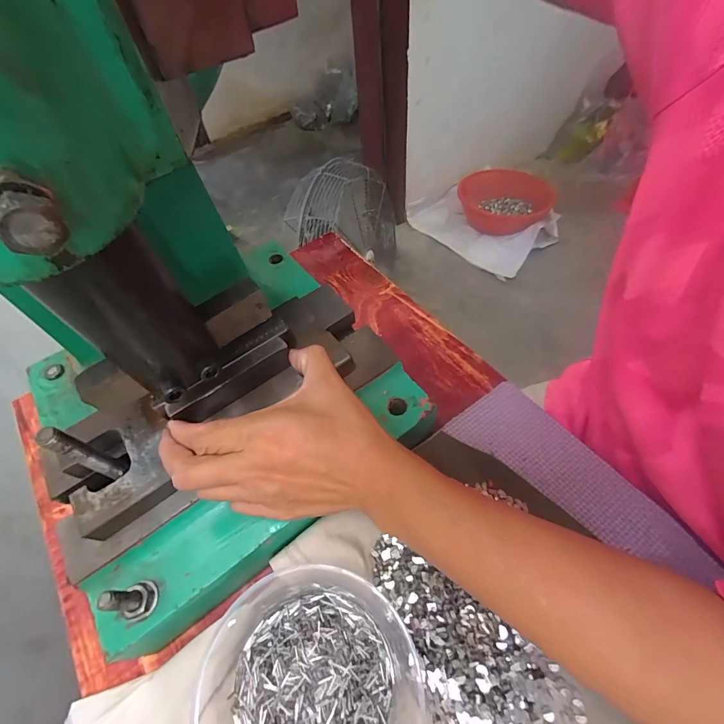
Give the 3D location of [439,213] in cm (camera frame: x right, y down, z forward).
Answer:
(35.3, -67.8, 167.7)

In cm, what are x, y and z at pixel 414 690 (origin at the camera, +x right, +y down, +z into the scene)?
(3.2, 20.0, 22.4)

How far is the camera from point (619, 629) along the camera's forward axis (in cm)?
16.2

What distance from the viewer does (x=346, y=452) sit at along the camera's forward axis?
8.15 inches

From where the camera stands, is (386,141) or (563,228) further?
(563,228)

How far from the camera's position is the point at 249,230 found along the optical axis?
5.781 ft

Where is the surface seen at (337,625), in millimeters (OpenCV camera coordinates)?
(-16, 167, 233)

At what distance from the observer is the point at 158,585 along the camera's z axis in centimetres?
22.8

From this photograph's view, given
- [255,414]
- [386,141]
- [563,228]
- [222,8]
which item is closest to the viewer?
[222,8]

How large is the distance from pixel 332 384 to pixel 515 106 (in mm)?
2002

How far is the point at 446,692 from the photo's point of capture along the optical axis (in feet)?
0.728

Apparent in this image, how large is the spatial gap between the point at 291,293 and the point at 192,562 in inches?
9.24

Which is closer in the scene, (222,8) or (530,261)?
(222,8)

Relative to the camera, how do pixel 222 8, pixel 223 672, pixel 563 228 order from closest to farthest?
pixel 222 8
pixel 223 672
pixel 563 228

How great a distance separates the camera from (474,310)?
1.342 metres

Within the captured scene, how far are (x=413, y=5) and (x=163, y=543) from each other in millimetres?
1396

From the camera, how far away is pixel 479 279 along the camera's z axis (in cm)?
142.5

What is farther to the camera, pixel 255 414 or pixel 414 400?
pixel 414 400

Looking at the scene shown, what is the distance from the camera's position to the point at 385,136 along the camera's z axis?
54.20 inches

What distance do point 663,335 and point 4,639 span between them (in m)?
0.684

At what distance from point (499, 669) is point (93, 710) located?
258 mm

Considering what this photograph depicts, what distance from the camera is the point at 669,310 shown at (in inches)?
8.37

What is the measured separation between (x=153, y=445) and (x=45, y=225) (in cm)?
18.8
